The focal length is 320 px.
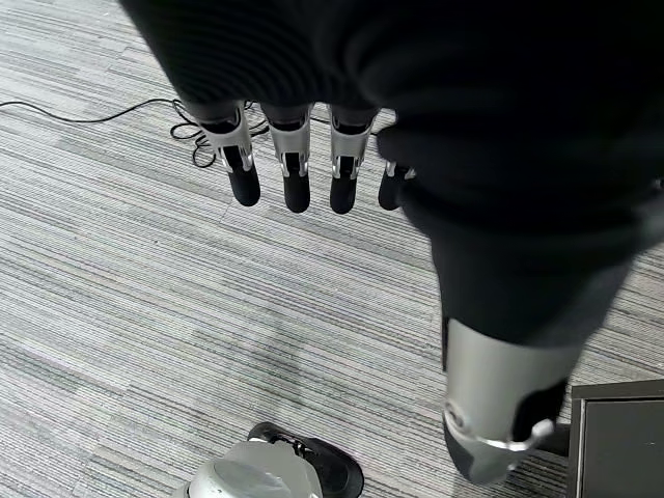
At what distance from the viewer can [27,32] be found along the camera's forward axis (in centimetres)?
85.4

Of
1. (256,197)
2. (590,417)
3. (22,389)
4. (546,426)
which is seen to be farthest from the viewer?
(22,389)

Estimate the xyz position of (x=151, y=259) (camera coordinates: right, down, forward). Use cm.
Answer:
(-37.1, -2.0, 64.0)

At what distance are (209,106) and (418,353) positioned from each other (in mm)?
567

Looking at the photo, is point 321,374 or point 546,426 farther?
point 321,374

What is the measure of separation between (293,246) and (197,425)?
356 mm

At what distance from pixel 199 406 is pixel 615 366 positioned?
736 mm

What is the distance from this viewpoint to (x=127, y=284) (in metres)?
0.621

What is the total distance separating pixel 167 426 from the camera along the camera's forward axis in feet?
1.753

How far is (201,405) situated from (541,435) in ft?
1.877

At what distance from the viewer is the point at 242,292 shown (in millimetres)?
618

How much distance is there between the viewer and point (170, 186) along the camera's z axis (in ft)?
2.297

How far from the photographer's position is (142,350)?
0.578m

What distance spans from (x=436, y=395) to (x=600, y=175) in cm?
58.6

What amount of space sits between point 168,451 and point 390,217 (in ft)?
1.904

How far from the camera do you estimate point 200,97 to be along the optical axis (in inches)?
3.00

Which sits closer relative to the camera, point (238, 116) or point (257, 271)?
point (238, 116)

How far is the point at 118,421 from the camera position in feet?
1.762

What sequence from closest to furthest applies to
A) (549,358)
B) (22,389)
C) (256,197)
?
(549,358) < (256,197) < (22,389)

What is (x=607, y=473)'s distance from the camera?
0.273 meters

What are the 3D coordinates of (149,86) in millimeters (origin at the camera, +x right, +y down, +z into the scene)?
(-468, -454, 794)

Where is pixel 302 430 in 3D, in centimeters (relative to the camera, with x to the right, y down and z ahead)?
(-6.1, 26.6, 53.5)

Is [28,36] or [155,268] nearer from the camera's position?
[155,268]
